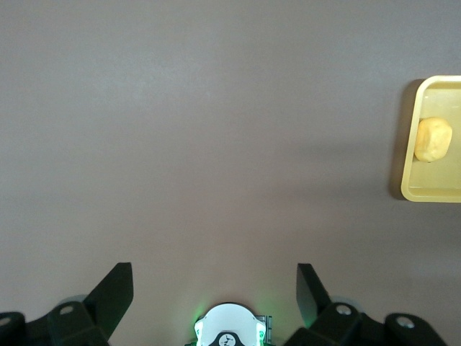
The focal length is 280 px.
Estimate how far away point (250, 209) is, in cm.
64.3
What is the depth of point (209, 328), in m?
0.70
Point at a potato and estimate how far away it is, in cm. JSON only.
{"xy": [434, 130], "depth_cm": 54.2}
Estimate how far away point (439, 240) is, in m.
0.63
